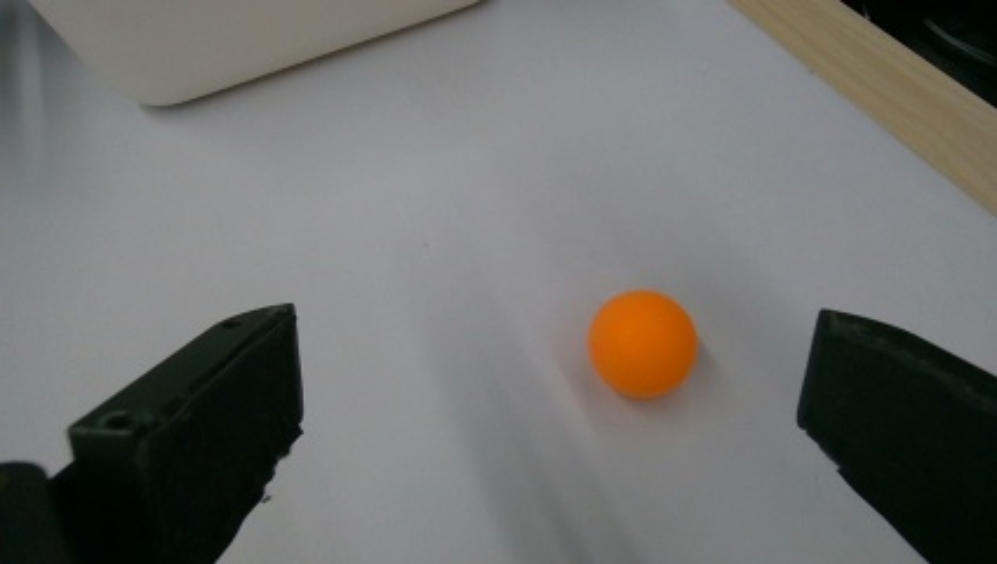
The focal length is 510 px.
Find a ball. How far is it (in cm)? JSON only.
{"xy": [643, 344], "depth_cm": 18.1}
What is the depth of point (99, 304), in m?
0.239
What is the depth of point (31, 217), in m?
0.267
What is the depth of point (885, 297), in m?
0.219
